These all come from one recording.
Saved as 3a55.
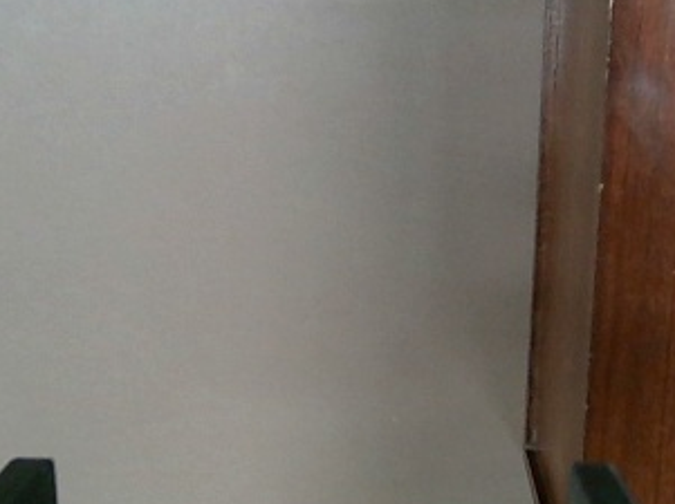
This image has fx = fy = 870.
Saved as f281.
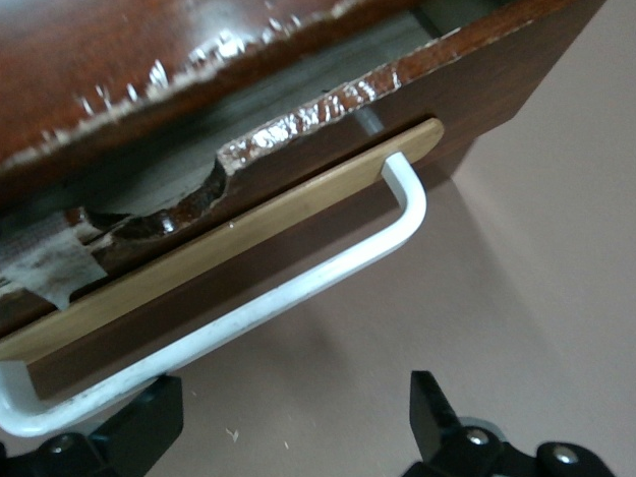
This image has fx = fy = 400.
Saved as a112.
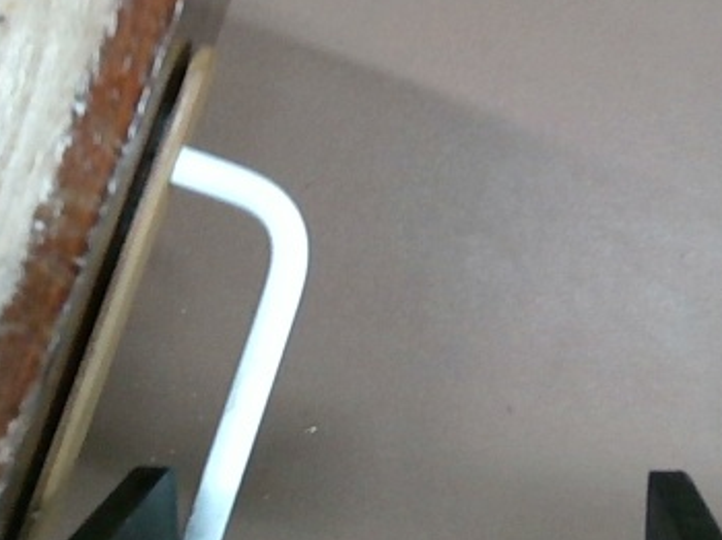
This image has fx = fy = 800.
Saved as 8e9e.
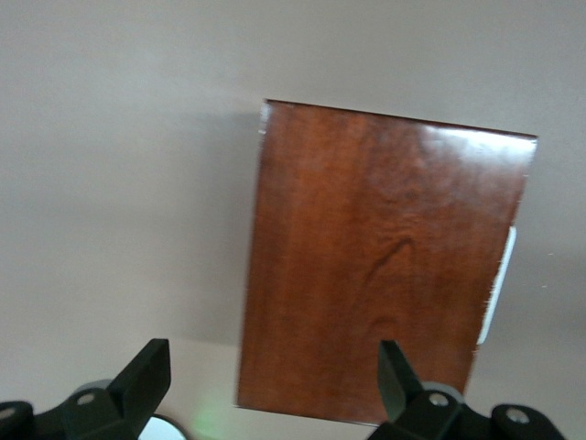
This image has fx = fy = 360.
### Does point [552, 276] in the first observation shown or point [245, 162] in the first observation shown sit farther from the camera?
Point [245, 162] in the first observation shown, I'd say.

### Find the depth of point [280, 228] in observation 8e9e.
That's 35.9 centimetres.

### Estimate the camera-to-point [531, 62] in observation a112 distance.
That's 30.9 centimetres.

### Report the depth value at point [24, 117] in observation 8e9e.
Estimated at 55.3 centimetres.

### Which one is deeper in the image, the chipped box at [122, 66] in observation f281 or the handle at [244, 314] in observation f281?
My answer is the handle.

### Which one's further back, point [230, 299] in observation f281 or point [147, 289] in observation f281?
Point [230, 299] in observation f281 sits farther back.

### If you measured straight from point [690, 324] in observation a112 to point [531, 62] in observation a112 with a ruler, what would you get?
About 12.4 centimetres.

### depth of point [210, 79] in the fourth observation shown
Roughly 52.6 centimetres from the viewpoint.

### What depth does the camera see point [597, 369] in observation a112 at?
Around 31.1 centimetres.

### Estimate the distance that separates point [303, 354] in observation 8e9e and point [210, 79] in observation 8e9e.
My estimate is 40.7 centimetres.

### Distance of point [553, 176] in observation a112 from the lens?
31.0 centimetres, roughly.

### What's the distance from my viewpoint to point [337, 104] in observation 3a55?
Close to 60.2 centimetres.

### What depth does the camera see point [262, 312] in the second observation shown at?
I'd estimate 13.8 centimetres.

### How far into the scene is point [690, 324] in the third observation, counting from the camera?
It's roughly 31.4 centimetres from the lens.

